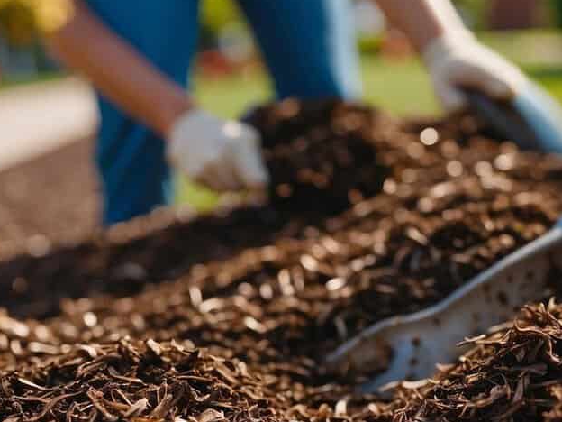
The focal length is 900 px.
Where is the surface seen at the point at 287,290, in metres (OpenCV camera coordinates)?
(0.02, 0.19, 2.10)

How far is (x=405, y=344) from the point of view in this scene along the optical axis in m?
1.83

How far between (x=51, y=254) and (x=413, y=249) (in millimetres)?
1530

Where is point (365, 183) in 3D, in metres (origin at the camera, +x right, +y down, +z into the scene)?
(0.25, -0.08, 2.64)

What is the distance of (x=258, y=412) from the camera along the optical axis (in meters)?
1.51

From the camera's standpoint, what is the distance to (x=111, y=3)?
3141mm

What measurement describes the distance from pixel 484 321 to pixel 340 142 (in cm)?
97

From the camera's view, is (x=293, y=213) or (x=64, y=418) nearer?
(x=64, y=418)

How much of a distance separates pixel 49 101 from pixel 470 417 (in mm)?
14389

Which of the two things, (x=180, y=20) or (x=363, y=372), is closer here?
(x=363, y=372)

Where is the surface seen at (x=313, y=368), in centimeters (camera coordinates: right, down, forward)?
(7, 32, 183)

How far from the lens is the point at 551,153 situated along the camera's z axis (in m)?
2.79

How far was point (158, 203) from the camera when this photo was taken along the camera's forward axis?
358 cm

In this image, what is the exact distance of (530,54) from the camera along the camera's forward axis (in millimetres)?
21649

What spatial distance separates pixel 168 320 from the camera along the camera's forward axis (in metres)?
2.04

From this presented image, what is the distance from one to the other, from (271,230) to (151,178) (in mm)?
953

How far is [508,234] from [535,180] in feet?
1.36

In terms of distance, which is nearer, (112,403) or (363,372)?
(112,403)

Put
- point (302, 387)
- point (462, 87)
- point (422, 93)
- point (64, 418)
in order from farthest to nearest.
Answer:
1. point (422, 93)
2. point (462, 87)
3. point (302, 387)
4. point (64, 418)

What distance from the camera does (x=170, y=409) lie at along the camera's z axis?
1416 millimetres

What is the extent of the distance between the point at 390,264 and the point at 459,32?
4.10ft

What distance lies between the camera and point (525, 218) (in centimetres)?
210

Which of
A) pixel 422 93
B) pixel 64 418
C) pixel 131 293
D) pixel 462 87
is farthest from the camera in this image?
pixel 422 93
